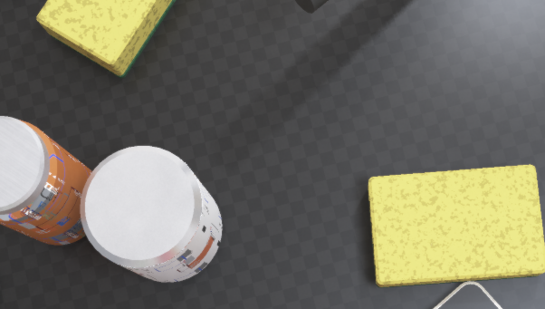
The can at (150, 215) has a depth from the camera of 628 mm.
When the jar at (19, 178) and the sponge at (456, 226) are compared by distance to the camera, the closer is the jar.
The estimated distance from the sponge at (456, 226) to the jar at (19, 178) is 283 mm.
